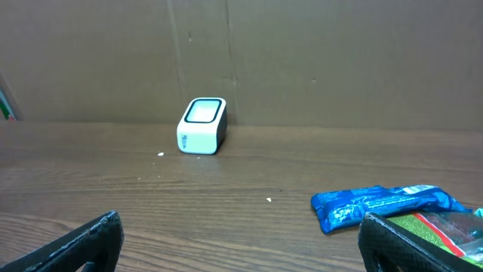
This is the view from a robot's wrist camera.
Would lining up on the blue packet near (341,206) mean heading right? Yes.
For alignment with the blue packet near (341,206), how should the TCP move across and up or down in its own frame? 0.133 meters right / 0.147 meters down.
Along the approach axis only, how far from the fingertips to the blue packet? Around 0.181 meters.
